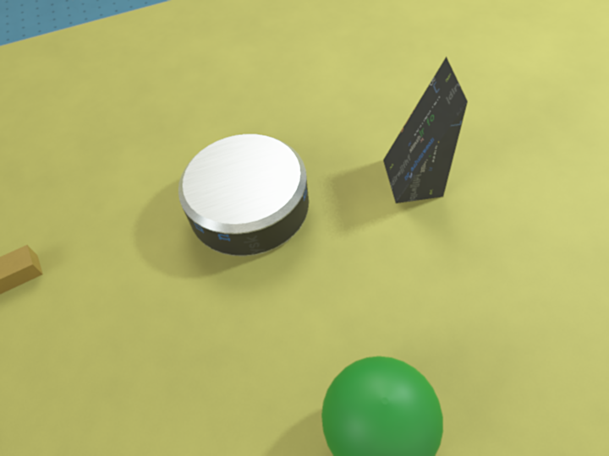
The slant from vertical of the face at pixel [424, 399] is 51°.
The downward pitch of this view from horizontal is 55°.
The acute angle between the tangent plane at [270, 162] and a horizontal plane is 0°.
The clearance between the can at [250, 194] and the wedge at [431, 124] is 6 cm.
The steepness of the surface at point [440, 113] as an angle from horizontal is 68°.
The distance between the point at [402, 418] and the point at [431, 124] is 18 cm.
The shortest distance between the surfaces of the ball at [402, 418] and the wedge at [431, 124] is 13 cm.
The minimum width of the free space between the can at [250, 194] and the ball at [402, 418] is 10 cm.
